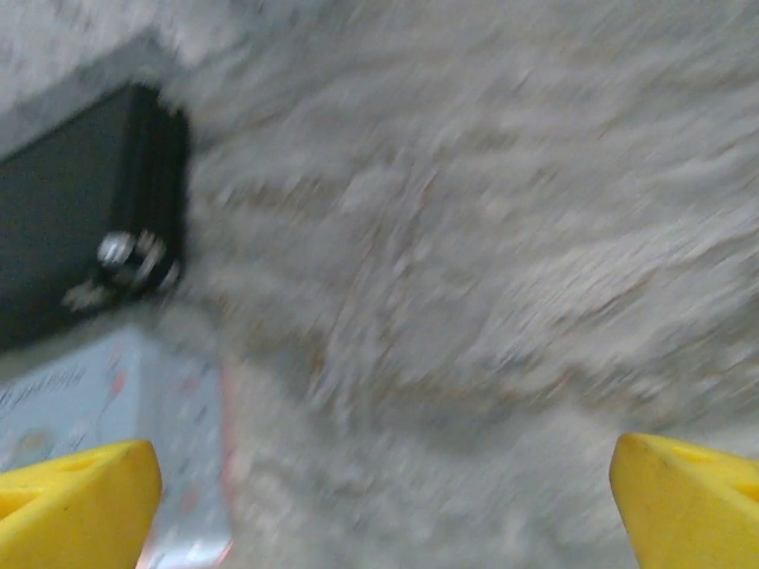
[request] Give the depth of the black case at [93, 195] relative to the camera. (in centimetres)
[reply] 36.8cm or so.
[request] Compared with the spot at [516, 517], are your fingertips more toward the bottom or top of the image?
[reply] The fingertips are closer to the top edge than the spot at [516, 517].
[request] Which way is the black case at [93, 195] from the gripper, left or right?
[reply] Hmm, left.
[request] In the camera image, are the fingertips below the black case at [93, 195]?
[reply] Yes.
